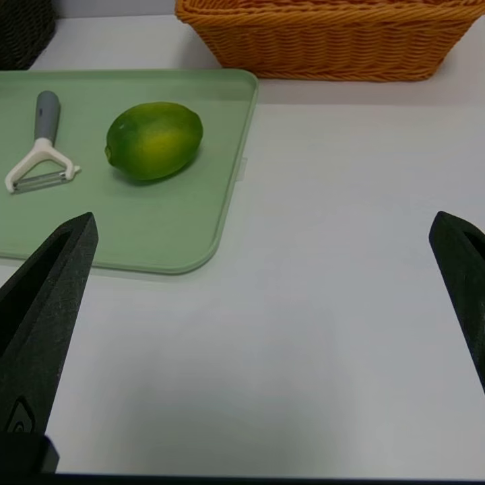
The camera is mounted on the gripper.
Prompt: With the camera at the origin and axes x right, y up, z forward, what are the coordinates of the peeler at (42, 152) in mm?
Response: -179, 91, 428

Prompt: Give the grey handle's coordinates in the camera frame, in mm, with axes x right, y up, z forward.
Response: -188, 153, 465

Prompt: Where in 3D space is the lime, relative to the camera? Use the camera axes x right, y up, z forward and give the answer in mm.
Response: -55, 91, 354

